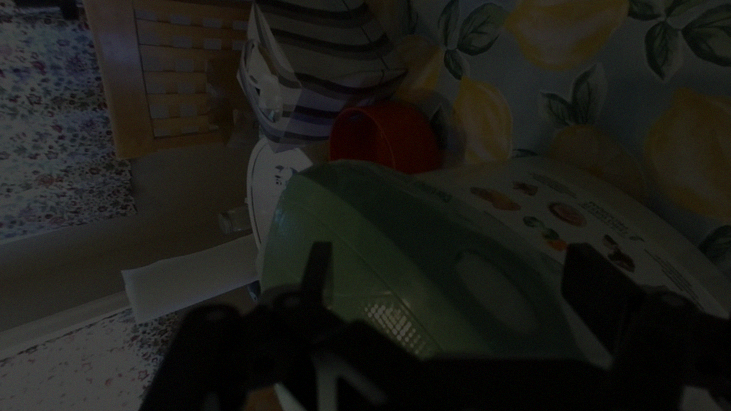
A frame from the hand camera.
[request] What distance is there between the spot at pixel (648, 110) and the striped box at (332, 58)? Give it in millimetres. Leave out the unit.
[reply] 260
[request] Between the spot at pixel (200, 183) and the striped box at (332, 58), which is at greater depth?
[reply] spot at pixel (200, 183)
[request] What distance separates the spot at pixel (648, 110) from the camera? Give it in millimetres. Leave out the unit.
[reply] 290
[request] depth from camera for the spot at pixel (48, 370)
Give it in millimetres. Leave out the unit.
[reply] 1533
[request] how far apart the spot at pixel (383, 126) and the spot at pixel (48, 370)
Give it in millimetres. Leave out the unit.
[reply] 1730
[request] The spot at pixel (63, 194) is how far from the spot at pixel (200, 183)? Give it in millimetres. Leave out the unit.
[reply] 539
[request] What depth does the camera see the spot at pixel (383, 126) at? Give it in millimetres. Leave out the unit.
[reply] 404
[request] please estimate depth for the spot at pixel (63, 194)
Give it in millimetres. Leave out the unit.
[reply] 1699
